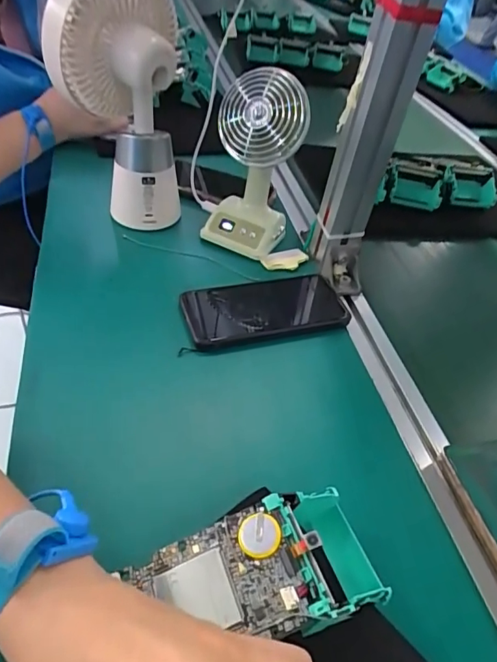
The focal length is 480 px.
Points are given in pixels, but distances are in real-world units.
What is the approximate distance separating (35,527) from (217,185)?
572 millimetres

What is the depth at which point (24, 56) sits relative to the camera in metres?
0.688

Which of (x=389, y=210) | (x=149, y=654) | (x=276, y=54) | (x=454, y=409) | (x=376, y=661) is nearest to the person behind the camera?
(x=149, y=654)

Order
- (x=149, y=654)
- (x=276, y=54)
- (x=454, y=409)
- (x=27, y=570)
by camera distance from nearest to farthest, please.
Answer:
(x=149, y=654) < (x=27, y=570) < (x=454, y=409) < (x=276, y=54)

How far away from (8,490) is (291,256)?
388mm

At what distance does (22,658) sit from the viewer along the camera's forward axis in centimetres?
18.2

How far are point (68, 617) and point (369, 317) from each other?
43.6cm

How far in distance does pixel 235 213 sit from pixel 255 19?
1046mm

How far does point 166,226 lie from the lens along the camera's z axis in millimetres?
574

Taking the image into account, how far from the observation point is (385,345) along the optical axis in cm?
57.7

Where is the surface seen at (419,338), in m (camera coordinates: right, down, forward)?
(0.277, 0.012, 0.769)

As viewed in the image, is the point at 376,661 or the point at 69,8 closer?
the point at 376,661

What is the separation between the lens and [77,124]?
2.267 feet

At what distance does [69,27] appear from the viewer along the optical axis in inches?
16.46

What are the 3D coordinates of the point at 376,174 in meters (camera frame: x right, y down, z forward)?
(0.129, -0.159, 0.482)

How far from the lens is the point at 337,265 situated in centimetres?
52.9

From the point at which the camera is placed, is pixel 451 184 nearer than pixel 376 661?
No

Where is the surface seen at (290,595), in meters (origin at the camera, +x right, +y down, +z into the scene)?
(0.022, 0.138, 0.249)

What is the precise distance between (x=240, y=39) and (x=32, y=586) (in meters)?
1.178

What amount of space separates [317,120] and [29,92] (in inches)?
18.47

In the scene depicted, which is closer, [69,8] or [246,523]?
[246,523]

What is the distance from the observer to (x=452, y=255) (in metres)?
0.689

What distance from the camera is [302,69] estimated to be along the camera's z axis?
1.097 meters
